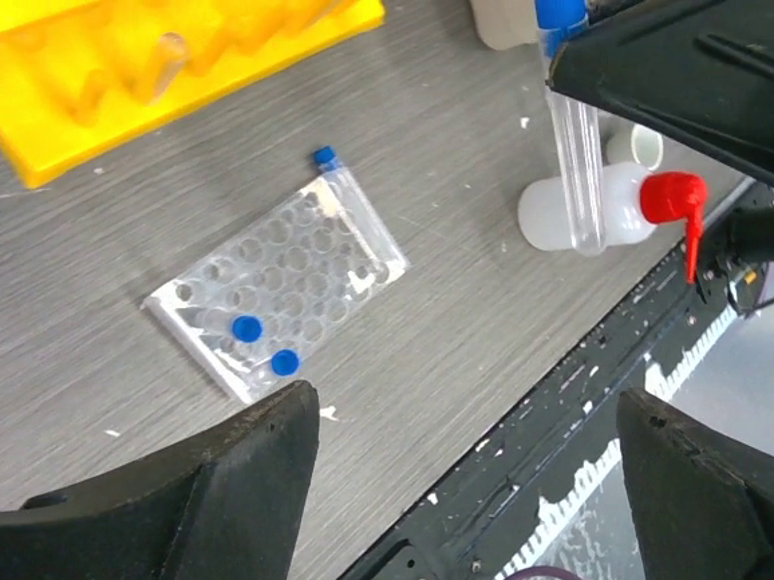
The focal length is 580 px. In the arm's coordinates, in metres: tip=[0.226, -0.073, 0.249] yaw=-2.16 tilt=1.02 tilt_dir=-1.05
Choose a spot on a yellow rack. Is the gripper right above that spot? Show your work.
Yellow rack: at (51, 52)
Going straight down, the gripper lands at: (271, 359)
Error right in the picture ≈ -0.088 m
Error up in the picture ≈ 0.146 m
Picture right, in the arm's axes = (cos(yaw), sin(yaw)) = (cos(-2.16), sin(-2.16)) = (-0.556, -0.831)
Picture up, in the arm's axes = (-sin(yaw), cos(yaw)) = (0.831, -0.556)
Move = error right × picture right + error up × picture up = -0.088 × (-0.556, -0.831) + 0.146 × (0.831, -0.556) = (0.170, -0.008) m
Goal = tip + move = (0.226, -0.073) + (0.170, -0.008) = (0.396, -0.081) m
Length of the move = √(0.170² + (-0.008)²) = 0.170 m
Lined up (within 0.02 m)? 0.170 ≥ 0.02, so no
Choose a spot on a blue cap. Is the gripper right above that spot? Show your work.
Blue cap: at (244, 327)
Going straight down, the gripper lands at: (271, 359)
Error right in the picture ≈ -0.014 m
Error up in the picture ≈ 0.016 m
Picture right, in the arm's axes = (cos(yaw), sin(yaw)) = (cos(-2.16), sin(-2.16)) = (-0.556, -0.831)
Picture up, in the arm's axes = (-sin(yaw), cos(yaw)) = (0.831, -0.556)
Move = error right × picture right + error up × picture up = -0.014 × (-0.556, -0.831) + 0.016 × (0.831, -0.556) = (0.021, 0.003) m
Goal = tip + move = (0.226, -0.073) + (0.021, 0.003) = (0.247, -0.070) m
Length of the move = √(0.021² + 0.003²) = 0.021 m
Lined up (within 0.02 m)? 0.021 ≥ 0.02, so no
